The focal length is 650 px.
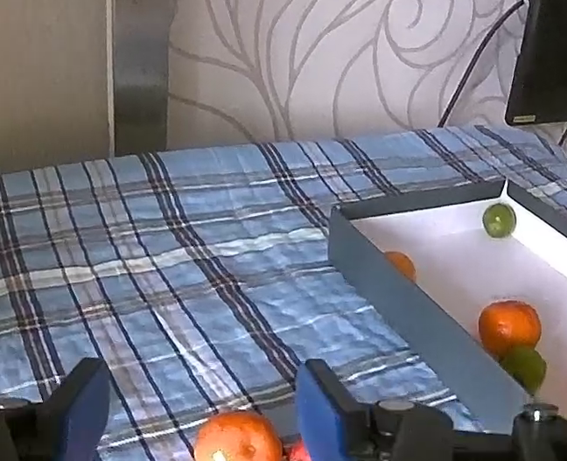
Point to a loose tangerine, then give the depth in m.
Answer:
(240, 450), 0.272 m

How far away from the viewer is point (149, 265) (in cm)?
43.1

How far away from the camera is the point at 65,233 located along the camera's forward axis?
0.44 m

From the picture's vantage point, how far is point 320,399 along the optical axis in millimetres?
124

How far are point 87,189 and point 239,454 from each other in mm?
271

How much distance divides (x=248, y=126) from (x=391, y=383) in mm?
434

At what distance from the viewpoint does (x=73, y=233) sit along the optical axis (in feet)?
1.45

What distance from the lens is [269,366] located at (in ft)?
1.18

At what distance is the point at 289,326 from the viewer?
15.46 inches

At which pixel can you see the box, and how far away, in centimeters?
(432,345), 36.2 centimeters

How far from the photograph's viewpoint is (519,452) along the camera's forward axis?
0.09 metres

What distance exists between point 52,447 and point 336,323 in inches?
12.35

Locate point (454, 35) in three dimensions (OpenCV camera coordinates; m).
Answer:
(0.224, -0.248, 0.798)

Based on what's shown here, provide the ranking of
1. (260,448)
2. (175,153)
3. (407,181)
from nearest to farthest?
(260,448), (175,153), (407,181)

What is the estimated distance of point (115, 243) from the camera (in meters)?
0.45

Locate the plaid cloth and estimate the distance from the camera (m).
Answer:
(30,285), 0.393 m

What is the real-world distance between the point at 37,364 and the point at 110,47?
32.1cm

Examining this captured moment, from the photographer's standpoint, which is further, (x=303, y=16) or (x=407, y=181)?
(x=303, y=16)

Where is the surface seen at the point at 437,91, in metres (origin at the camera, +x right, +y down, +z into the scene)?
(0.205, -0.180, 0.829)

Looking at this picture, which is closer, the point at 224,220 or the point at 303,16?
the point at 224,220
